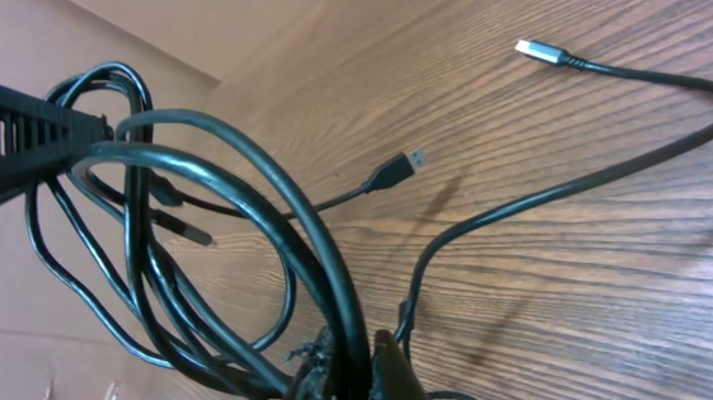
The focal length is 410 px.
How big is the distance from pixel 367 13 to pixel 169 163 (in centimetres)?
45.8

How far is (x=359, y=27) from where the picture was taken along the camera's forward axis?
501 millimetres

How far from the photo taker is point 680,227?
7.36 inches

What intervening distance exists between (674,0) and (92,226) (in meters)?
0.96

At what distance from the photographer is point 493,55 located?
313 mm

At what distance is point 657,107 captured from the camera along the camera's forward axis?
21.0cm

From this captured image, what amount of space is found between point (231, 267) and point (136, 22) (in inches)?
22.25

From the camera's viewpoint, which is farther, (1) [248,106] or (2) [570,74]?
(1) [248,106]

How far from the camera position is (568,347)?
20.9 centimetres

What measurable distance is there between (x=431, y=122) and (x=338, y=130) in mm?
144

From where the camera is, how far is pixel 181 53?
0.90 m

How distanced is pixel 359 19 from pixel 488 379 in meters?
0.43

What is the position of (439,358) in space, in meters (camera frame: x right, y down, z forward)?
(0.054, 0.104, 0.269)

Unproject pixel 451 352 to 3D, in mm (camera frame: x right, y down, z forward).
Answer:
(61, 98, 262)

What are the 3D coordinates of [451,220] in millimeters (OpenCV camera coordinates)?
(69, 15, 295)

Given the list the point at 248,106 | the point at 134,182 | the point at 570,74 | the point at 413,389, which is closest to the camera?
the point at 413,389

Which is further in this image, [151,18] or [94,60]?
[94,60]

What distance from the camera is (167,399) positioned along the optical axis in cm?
61.9

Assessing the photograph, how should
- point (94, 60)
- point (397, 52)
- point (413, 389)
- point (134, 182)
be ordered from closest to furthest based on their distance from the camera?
point (413, 389) → point (134, 182) → point (397, 52) → point (94, 60)

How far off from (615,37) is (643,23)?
0.59 inches

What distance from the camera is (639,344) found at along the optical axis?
0.610ft

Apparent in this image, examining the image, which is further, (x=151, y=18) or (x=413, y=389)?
(x=151, y=18)

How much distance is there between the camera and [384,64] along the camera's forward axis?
430 millimetres
